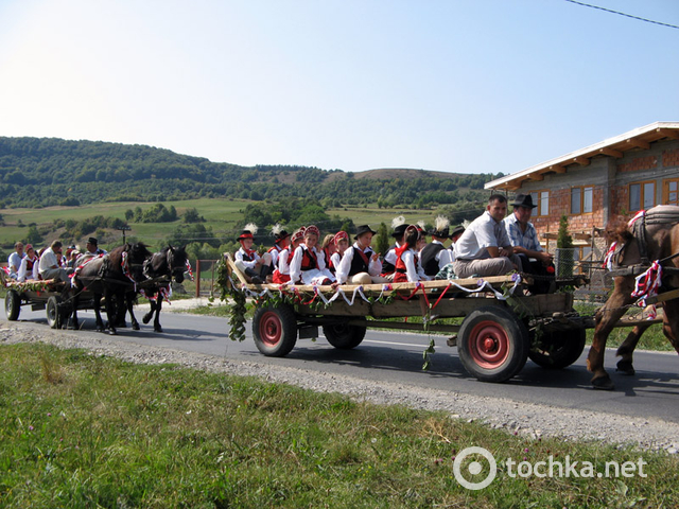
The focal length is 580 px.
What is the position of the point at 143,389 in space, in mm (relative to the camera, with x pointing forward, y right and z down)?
(6285, -2115, 1462)

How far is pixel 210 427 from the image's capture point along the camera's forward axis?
486 cm

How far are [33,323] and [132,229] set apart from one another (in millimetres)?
57187

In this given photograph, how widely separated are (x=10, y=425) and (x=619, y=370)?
7.25 meters

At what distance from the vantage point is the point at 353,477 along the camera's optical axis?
3.92 m

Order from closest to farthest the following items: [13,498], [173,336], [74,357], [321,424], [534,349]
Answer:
1. [13,498]
2. [321,424]
3. [534,349]
4. [74,357]
5. [173,336]

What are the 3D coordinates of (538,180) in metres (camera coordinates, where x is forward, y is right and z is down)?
(27.94, 9.56, -3.54)

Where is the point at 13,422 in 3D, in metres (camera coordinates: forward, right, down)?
(5.01, -2.81, 1.45)

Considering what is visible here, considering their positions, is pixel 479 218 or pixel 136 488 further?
pixel 479 218

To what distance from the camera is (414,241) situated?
28.0 ft

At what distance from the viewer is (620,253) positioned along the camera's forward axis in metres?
7.05

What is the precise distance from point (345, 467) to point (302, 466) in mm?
302

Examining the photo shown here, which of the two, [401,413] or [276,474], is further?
[401,413]

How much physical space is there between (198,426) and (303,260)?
5077mm

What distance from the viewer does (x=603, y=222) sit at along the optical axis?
2527 centimetres

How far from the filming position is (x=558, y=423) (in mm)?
5309

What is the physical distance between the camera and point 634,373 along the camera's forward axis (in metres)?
7.79

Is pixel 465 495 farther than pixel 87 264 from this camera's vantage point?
No

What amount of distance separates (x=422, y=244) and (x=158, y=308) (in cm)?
693

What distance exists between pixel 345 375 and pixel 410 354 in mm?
2275

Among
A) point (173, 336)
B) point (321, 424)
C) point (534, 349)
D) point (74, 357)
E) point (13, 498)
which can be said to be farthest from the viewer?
point (173, 336)

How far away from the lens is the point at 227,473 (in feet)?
12.7

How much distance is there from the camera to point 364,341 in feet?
39.3
